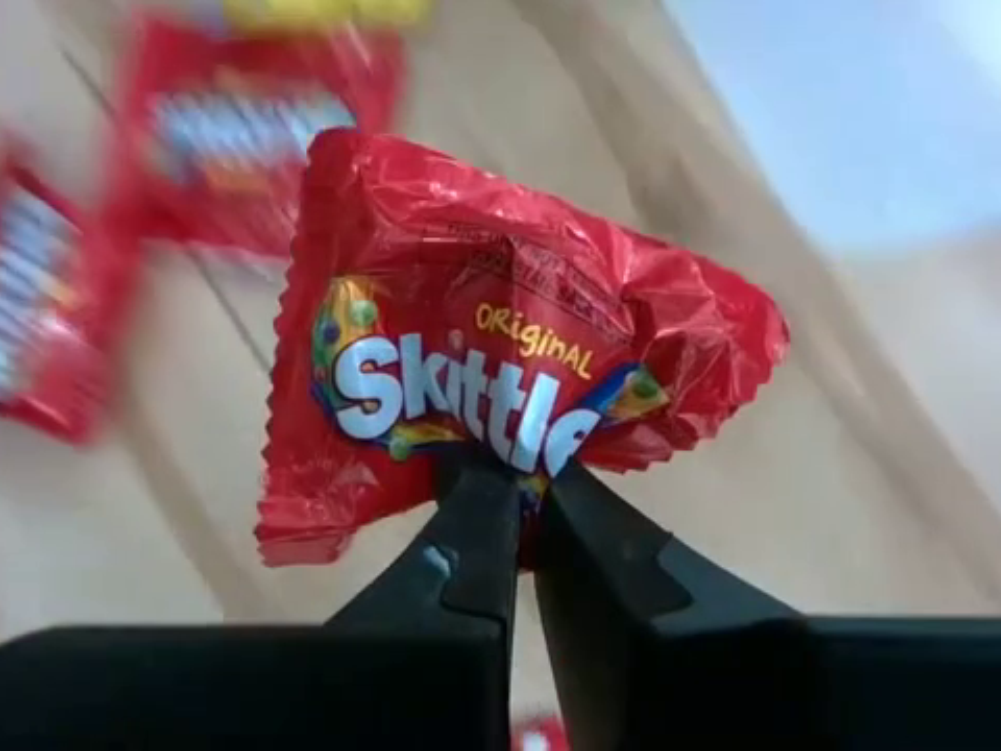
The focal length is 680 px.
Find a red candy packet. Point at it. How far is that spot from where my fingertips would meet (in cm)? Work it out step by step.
Where the fingertips would meet: at (534, 488), depth ≈ 10.9 cm
Red candy packet: at (495, 322), depth ≈ 9.6 cm
Forward = object depth - fingertip depth = 9.6 - 10.9 = -1.3 cm
Right of the fingertips ≈ -0.7 cm
Down from the fingertips ≈ -2.6 cm
Distance = √(forward² + right² + down²) = √((-1.3)² + (-0.7)² + (-2.6)²) = 3.0 cm
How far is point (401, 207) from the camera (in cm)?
9.9
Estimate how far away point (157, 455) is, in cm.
18.9
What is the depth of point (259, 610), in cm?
18.3
